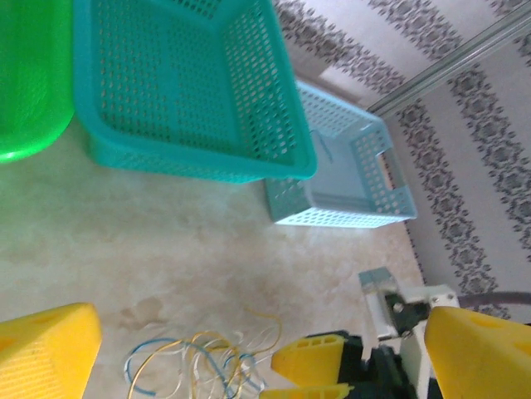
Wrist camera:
<question>For the part of the teal basket at (185, 91) to be deleted by the crop, which half of the frame should be trimmed off, left or right?</question>
<answer>Left.</answer>
<question>Is it false that the green basket at (36, 27) sits left of the photo's centre?</question>
<answer>No.</answer>
